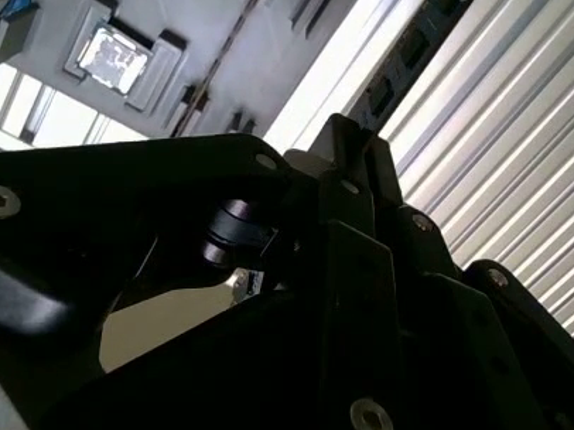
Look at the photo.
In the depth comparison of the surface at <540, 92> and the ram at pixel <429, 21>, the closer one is the ram at pixel <429, 21>.
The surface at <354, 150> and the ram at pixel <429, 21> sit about 4.2 centimeters from each other.
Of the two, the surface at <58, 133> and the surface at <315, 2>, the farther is the surface at <58, 133>.
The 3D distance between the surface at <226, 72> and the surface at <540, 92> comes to 21.2 centimeters.
